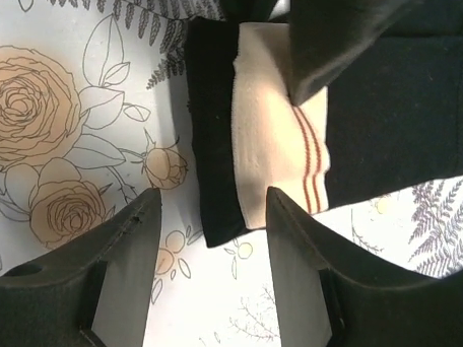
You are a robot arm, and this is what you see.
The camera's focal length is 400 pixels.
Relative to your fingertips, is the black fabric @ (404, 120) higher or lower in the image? In the image, the black fabric @ (404, 120) appears higher than the fingertips.
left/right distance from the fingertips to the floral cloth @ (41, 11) My estimate is 2 inches to the left.
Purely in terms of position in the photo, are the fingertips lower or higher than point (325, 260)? In the photo, the fingertips appear higher than point (325, 260).
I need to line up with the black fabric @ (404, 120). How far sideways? Close to 4 inches to the right.
